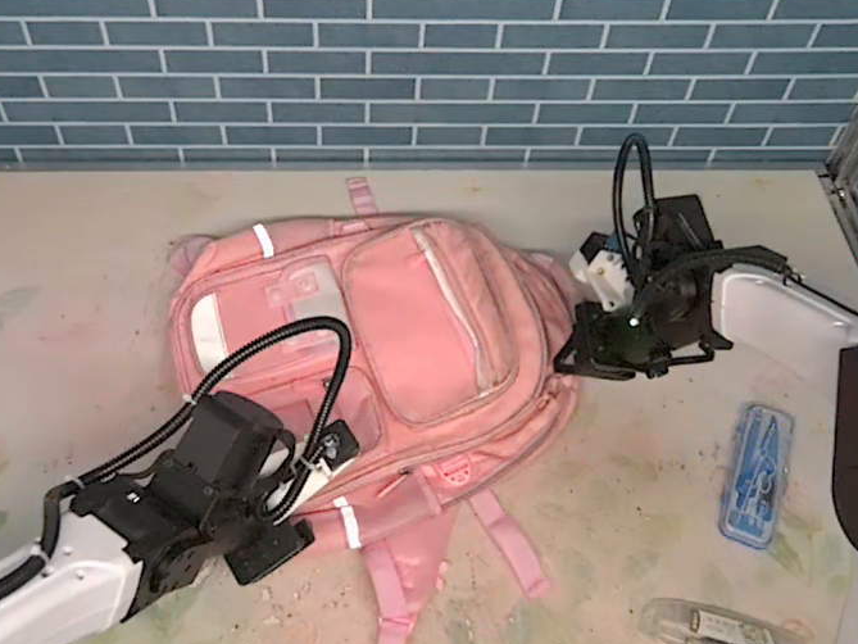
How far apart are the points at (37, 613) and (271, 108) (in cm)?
78.7
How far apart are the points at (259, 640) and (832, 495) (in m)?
0.513
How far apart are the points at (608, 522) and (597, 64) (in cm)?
54.2
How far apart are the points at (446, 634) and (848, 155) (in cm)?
82.8
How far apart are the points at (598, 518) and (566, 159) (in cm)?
51.6
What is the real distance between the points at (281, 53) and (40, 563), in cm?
72.8
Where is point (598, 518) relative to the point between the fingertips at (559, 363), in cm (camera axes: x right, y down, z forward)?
2.6, 14.7, -5.7
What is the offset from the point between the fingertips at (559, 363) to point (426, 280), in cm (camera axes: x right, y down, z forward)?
-14.0, -8.8, -0.1
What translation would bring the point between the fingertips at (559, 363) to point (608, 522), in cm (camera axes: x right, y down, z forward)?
3.5, 15.0, -6.0
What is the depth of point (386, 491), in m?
0.901
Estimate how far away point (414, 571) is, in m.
0.883
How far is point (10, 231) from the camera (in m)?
1.173
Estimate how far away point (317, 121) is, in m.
1.224
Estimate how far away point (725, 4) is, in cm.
108.4
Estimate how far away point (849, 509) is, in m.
0.570
